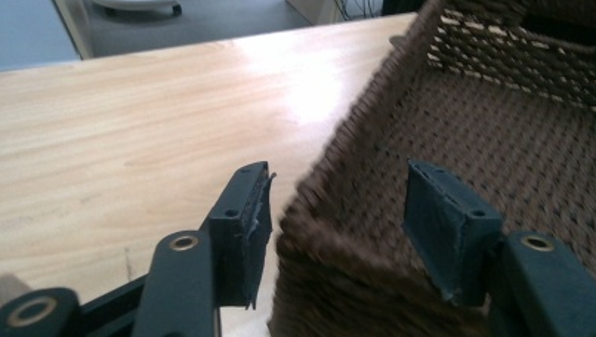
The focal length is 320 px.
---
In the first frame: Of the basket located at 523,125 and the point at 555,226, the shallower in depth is the point at 555,226.
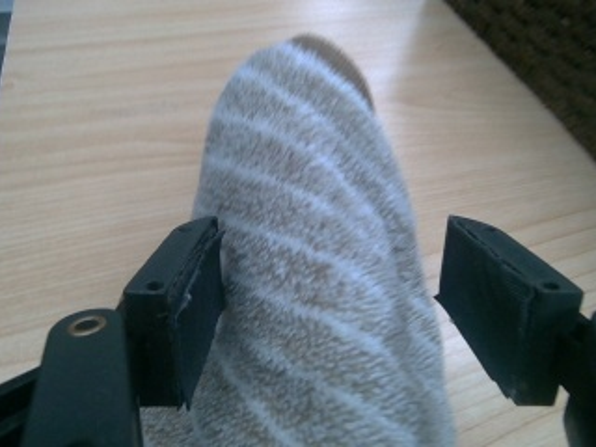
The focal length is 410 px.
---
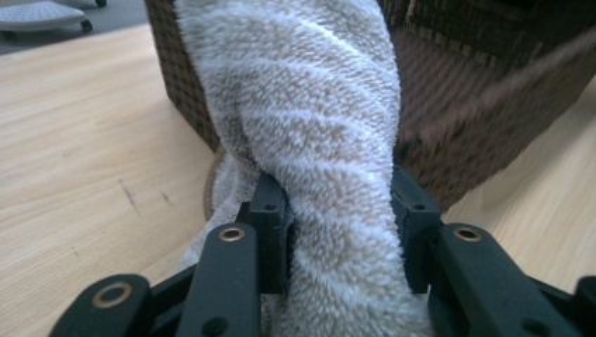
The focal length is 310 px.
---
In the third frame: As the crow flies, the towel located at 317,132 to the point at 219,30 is 1.7 inches.
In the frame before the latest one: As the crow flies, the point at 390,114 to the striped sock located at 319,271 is 6.6 inches.
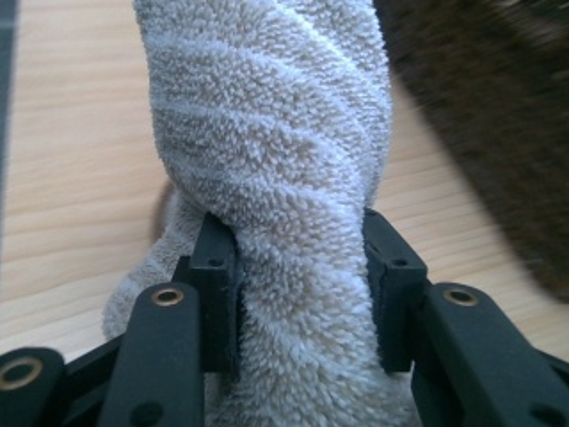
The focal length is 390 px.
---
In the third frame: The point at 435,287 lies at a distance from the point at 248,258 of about 1.8 inches.
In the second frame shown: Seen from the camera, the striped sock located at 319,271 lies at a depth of 4.1 inches.
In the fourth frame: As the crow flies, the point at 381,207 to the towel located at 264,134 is 5.5 inches.
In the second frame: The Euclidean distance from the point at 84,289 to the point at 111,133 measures 3.7 inches.
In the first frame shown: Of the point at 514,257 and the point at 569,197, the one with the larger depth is the point at 569,197.
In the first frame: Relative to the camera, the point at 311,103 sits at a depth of 13.6 inches.
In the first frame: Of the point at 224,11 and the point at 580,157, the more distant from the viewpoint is the point at 224,11.
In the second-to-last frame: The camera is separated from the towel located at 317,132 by 3.3 inches.
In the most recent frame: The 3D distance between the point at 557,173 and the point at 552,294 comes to 2.3 inches.
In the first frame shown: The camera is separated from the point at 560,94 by 13.8 inches.
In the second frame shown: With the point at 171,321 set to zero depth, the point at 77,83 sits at 6.7 inches.
